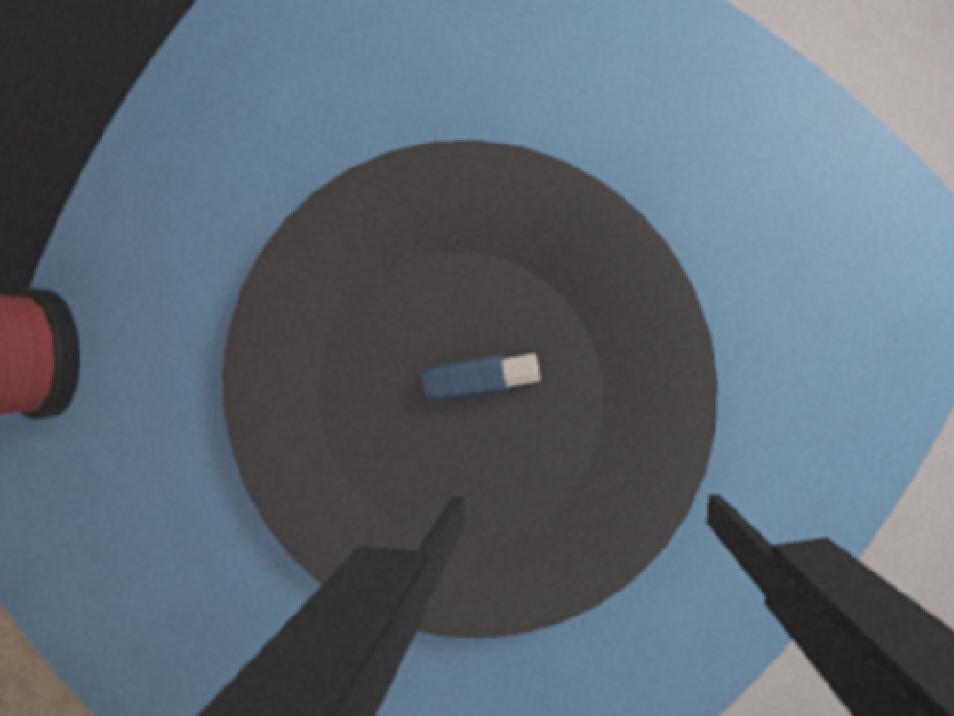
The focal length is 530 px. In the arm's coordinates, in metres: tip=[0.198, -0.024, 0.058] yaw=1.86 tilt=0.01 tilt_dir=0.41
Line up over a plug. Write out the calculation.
Plug: pixel (479, 376)
Where the gripper would land: (575, 447)
Gap right in the picture ~ -0.042 m
Gap up in the picture ~ 0.033 m
Picture right, in the arm's axes = (cos(yaw), sin(yaw)) = (cos(1.86), sin(1.86)) = (-0.285, 0.958)
Picture up, in the arm's axes = (-sin(yaw), cos(yaw)) = (-0.958, -0.285)
Move = gap right * picture right + gap up * picture up = -0.042 * (-0.285, 0.958) + 0.033 * (-0.958, -0.285) = (-0.020, -0.050) m
Goal = tip + move = (0.198, -0.024) + (-0.020, -0.050) = (0.178, -0.074) m
Length of the move = sqrt((-0.020)**2 + (-0.050)**2) = 0.054 m
Lined up already (within 0.02 m)? 0.054 >= 0.02, so no
